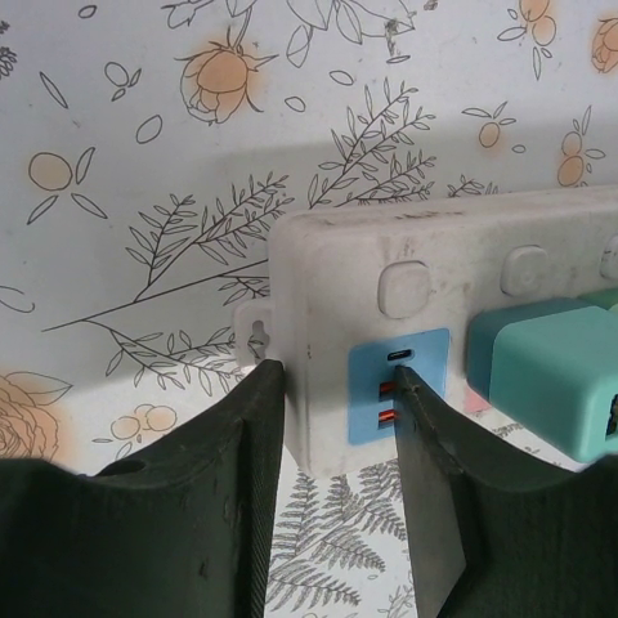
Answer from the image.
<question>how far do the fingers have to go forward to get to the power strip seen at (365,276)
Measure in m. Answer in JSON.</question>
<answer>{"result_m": 0.01}</answer>
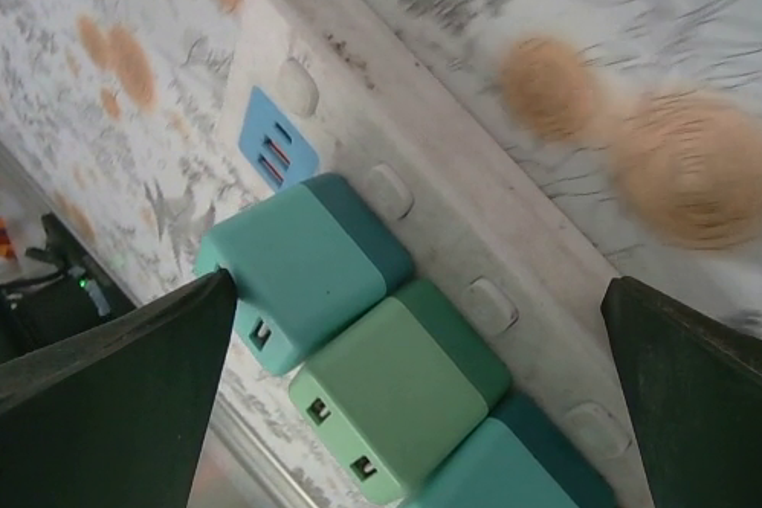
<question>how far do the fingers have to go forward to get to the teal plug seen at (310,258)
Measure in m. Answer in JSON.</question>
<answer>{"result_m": 0.01}</answer>
